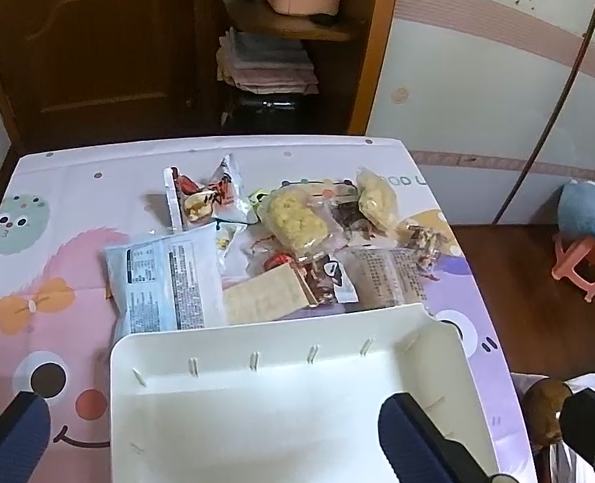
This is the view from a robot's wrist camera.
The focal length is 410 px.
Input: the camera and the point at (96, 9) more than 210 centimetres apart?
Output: No
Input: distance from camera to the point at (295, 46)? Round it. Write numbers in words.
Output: One hundred thirty-two centimetres
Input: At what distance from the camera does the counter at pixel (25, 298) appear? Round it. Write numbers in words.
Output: Forty-one centimetres
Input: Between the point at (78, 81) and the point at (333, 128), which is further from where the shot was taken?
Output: The point at (78, 81)
